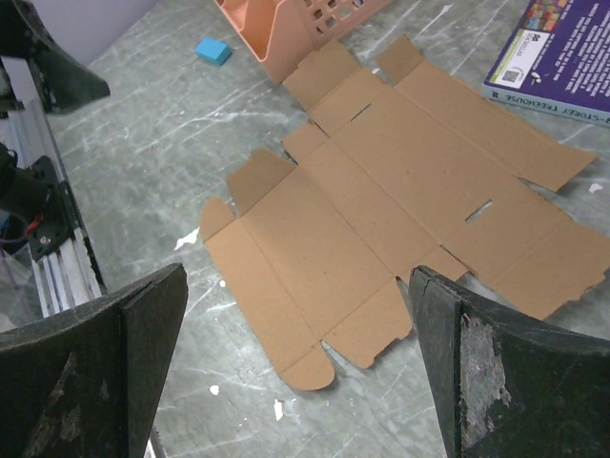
Q: Checking: how far is the spot at 333,39 from my camera right now?
A: 45.9 centimeters
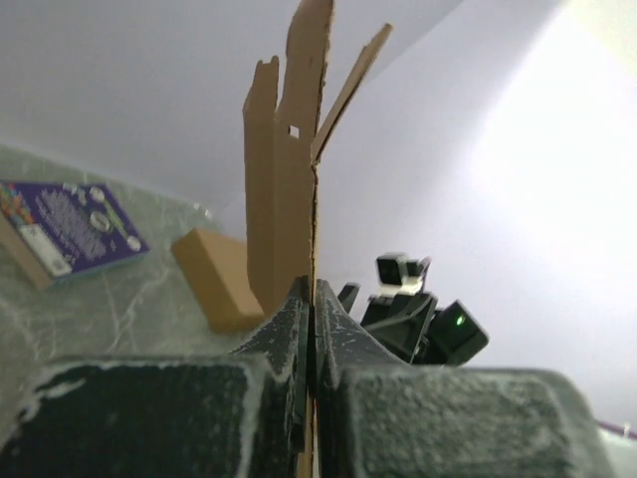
Q: Checking: how far is the spot at 122,154 from my camera right now?
A: 67.7 centimeters
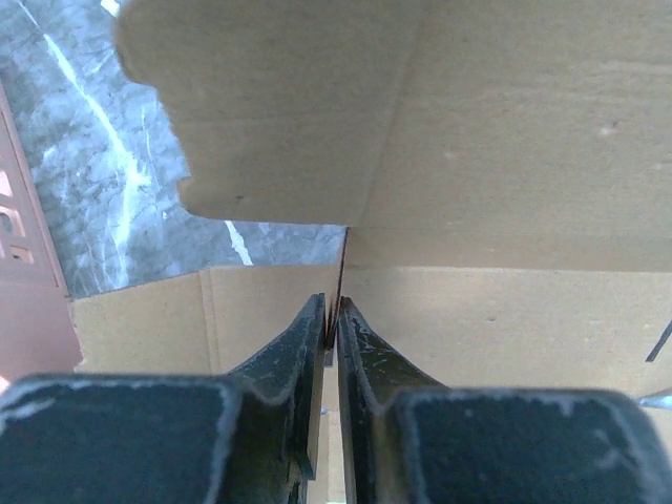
Q: Checking: how far is the spot at 139,155 from my camera right now?
A: 22.6 centimeters
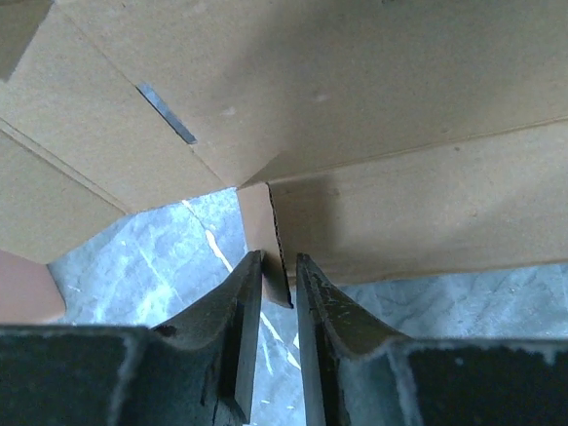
Q: Checking: how far is the spot at 532,307 from my camera right now?
A: 13.4 centimeters
